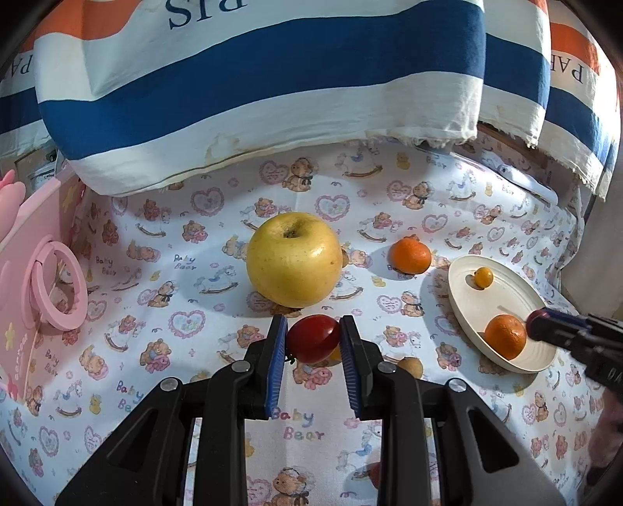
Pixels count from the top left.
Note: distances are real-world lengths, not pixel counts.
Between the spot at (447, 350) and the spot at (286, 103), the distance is 256 millimetres.
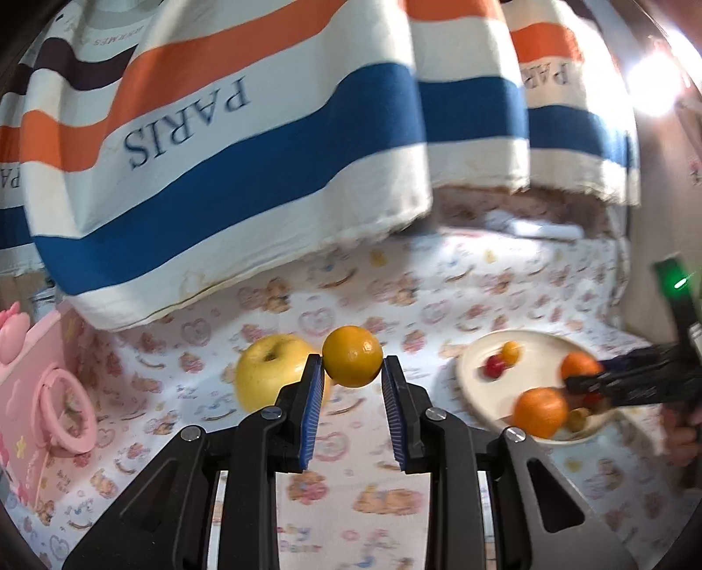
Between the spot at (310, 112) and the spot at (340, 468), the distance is 279 millimetres.
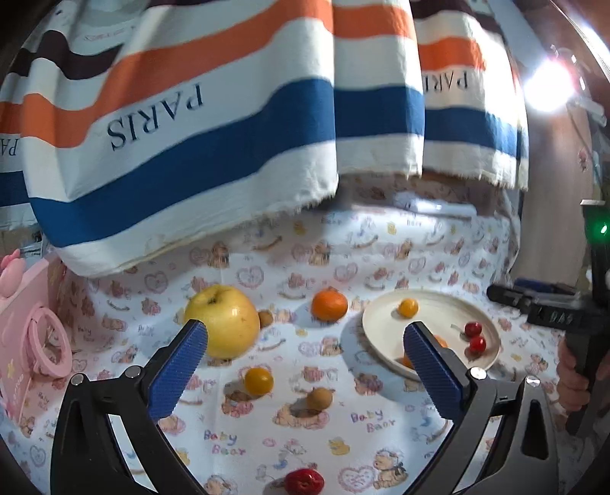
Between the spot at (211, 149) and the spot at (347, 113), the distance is 157 millimetres.
